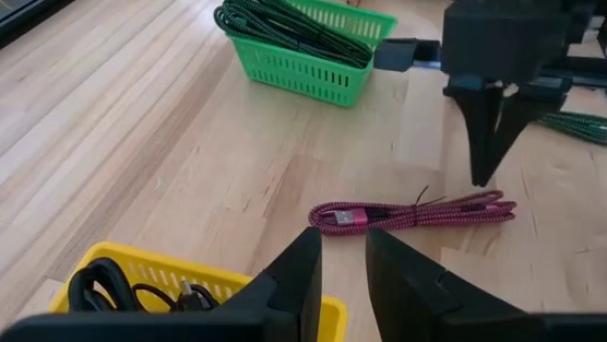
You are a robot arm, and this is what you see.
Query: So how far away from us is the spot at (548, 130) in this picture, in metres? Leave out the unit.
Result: 0.357
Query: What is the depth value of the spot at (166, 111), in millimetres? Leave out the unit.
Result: 368
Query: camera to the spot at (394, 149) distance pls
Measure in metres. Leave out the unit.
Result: 0.338
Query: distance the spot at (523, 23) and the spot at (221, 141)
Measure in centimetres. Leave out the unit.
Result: 25.9
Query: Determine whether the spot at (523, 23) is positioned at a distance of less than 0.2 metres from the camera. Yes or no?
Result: Yes
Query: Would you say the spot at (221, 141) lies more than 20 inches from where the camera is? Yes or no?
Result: No
